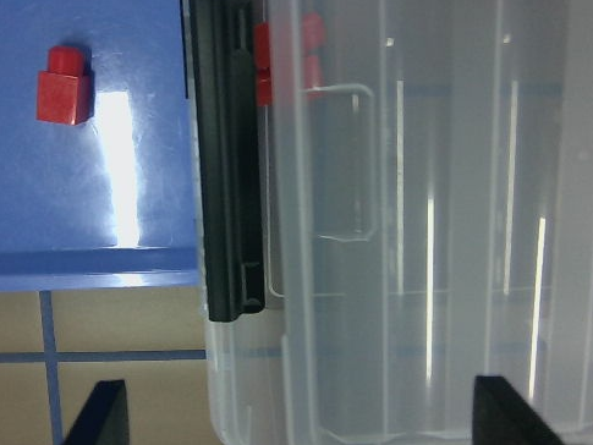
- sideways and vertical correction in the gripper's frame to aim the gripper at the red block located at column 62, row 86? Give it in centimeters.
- Move 15.9 cm to the left and 10.3 cm up.
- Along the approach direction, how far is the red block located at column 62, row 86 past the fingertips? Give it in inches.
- Roughly 11.1 in ahead of the tips.
